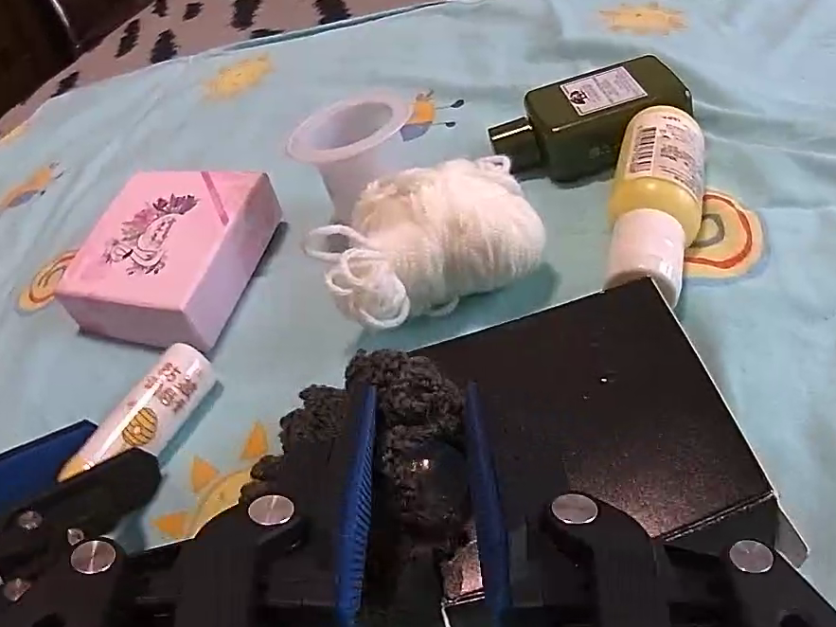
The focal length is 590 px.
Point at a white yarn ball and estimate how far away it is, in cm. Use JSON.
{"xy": [435, 237], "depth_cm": 16.4}
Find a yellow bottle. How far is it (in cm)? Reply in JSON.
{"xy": [661, 164], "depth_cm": 17.5}
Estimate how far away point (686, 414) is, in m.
0.113
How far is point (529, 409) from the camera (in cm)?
12.5
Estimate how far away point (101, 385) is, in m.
0.192
